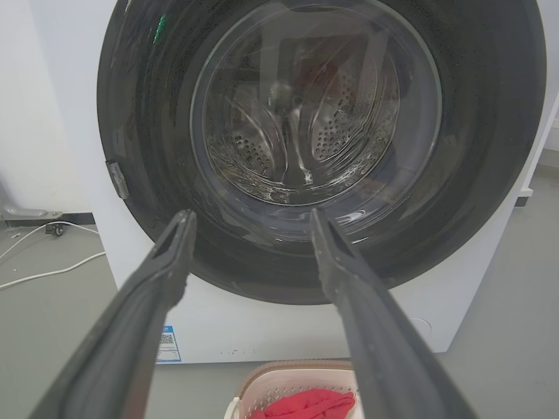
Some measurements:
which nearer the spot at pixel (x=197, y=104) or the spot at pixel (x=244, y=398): the spot at pixel (x=197, y=104)
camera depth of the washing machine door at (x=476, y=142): 35 centimeters
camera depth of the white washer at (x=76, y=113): 32 centimeters
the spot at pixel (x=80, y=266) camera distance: 86 centimeters
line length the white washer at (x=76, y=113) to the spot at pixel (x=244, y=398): 43 centimeters
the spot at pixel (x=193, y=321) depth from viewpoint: 51 centimeters
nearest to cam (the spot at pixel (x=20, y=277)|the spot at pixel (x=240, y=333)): the spot at pixel (x=240, y=333)
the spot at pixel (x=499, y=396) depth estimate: 56 centimeters
